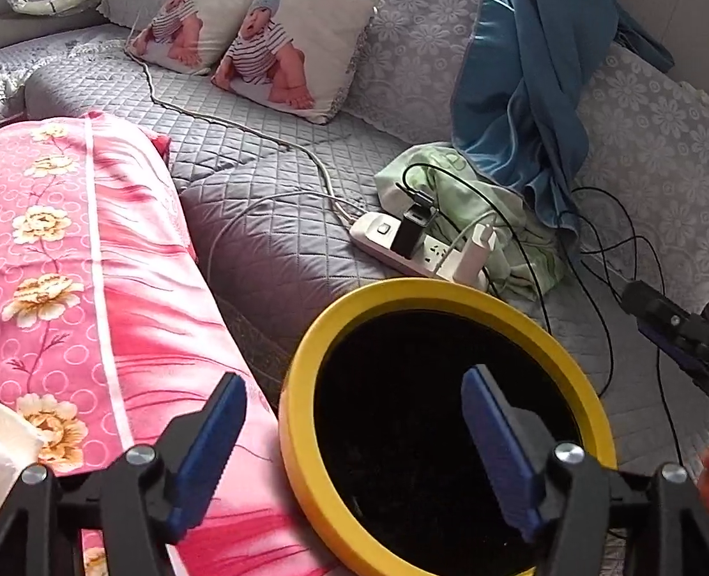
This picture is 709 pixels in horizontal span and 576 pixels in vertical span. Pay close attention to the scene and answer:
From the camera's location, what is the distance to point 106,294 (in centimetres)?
21.3

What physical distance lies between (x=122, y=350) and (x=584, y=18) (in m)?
0.935

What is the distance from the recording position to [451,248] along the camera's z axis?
536mm

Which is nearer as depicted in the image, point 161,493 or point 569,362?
point 161,493

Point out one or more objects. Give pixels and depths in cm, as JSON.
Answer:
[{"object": "pink floral quilt", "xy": [54, 252], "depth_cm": 21.5}, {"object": "grey quilted sofa", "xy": [290, 239], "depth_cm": 49.8}]

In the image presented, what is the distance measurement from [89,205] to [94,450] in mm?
208

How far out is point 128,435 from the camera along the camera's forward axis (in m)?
0.160

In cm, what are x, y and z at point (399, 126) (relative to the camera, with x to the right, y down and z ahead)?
(11.3, -40.4, 92.0)

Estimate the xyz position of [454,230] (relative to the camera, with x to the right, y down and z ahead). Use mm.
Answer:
(146, -84, 557)

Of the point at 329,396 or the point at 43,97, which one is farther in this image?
the point at 43,97

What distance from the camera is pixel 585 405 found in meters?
0.294

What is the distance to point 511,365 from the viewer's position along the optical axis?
34.9 cm

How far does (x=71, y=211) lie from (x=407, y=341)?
30.7 cm

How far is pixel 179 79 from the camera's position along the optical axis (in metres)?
0.873

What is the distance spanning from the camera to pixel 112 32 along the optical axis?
3.882 feet

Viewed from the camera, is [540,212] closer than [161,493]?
No

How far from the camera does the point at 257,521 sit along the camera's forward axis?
0.538 feet

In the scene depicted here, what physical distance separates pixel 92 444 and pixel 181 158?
0.544 meters
